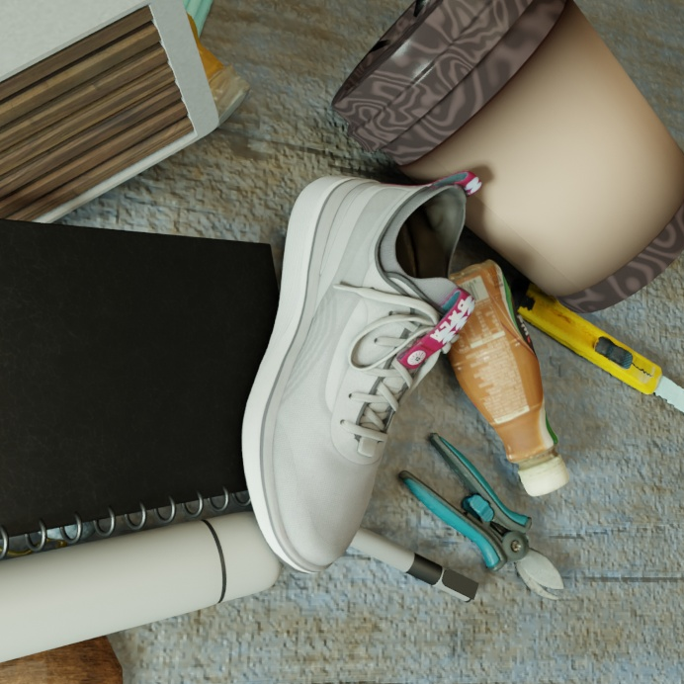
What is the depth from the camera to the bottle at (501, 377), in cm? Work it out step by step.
Edges: (457, 272), (548, 494)
True span across the line of sight ~ 16.9 cm
Span in the image = sqrt((548 - 457)**2 + (494 - 272)**2) = 240 px
Focal length ~ 910 px
Distance = focal length * true span / span in the image = 910 * 16.9 / 240 = 64.1 cm
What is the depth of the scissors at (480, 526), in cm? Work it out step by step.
Edges: (410, 472), (538, 594)
True span across the line of sight ~ 12.5 cm
Span in the image = sqrt((538 - 410)**2 + (594 - 472)**2) = 177 px
Distance = focal length * true span / span in the image = 910 * 12.5 / 177 = 64.3 cm
